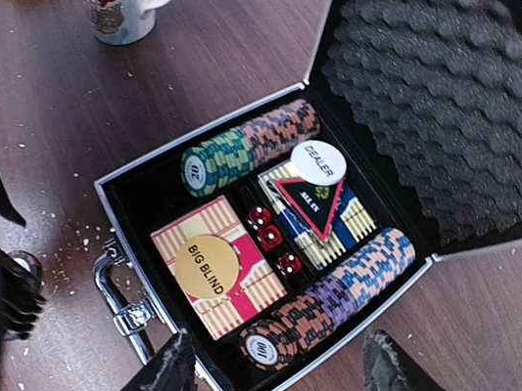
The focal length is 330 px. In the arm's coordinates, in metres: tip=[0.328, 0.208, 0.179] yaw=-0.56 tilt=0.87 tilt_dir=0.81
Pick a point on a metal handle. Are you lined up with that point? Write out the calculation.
Metal handle: at (112, 257)
Where the gripper would land if lowered straight down: (235, 330)
Gap right in the image ≈ -0.094 m
Gap up in the image ≈ 0.048 m
Image right, in the arm's axes = (cos(yaw), sin(yaw)) = (cos(-0.56), sin(-0.56)) = (0.847, -0.531)
Image up, in the arm's axes = (-sin(yaw), cos(yaw)) = (0.531, 0.847)
Move = gap right × image right + gap up × image up = -0.094 × (0.847, -0.531) + 0.048 × (0.531, 0.847) = (-0.054, 0.091) m
New position = tip + move = (0.328, 0.208) + (-0.054, 0.091) = (0.274, 0.299) m
Distance to move = √((-0.054)² + 0.091²) = 0.106 m
Lined up (within 0.02 m)? 0.106 ≥ 0.02, so no
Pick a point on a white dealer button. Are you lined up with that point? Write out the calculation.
White dealer button: at (319, 161)
Where the gripper would land if lowered straight down: (235, 330)
Gap right in the image ≈ 0.065 m
Gap up in the image ≈ 0.133 m
Image right, in the arm's axes = (cos(yaw), sin(yaw)) = (cos(-0.56), sin(-0.56)) = (0.847, -0.531)
Image up, in the arm's axes = (-sin(yaw), cos(yaw)) = (0.531, 0.847)
Move = gap right × image right + gap up × image up = 0.065 × (0.847, -0.531) + 0.133 × (0.531, 0.847) = (0.126, 0.078) m
New position = tip + move = (0.328, 0.208) + (0.126, 0.078) = (0.454, 0.286) m
Distance to move = √(0.126² + 0.078²) = 0.148 m
Lined up (within 0.02 m)? 0.148 ≥ 0.02, so no
